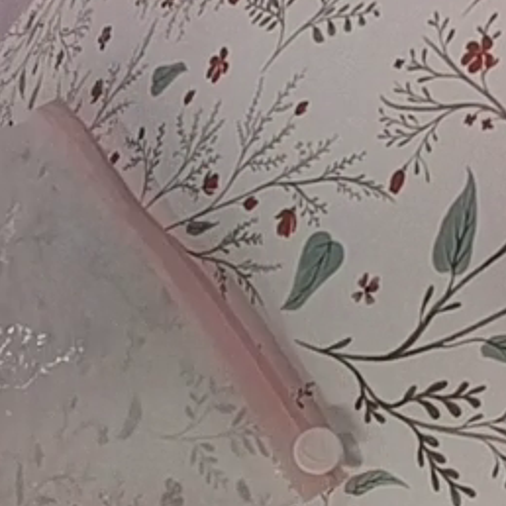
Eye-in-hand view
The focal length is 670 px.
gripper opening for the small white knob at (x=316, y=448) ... 0.6 inches
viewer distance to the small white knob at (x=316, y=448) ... 8.7 inches
